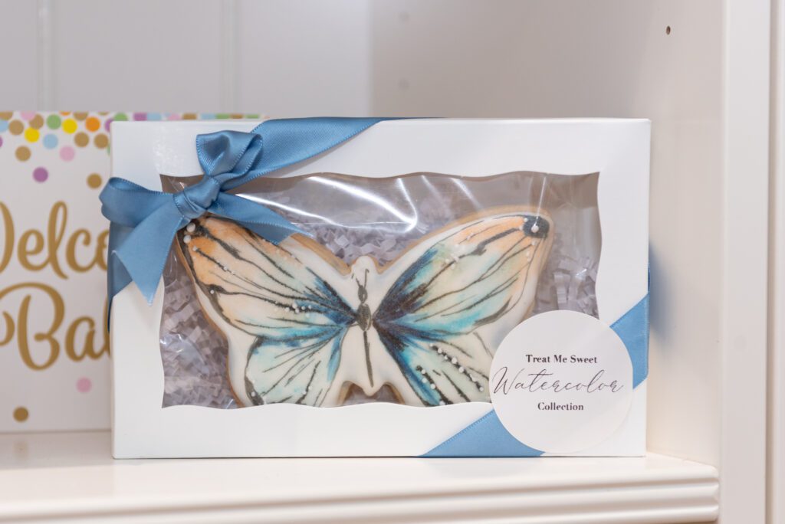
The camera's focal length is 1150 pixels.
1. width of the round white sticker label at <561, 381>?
55 mm.
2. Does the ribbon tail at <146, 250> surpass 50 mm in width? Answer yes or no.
No.
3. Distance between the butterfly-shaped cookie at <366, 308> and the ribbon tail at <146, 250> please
86 mm.
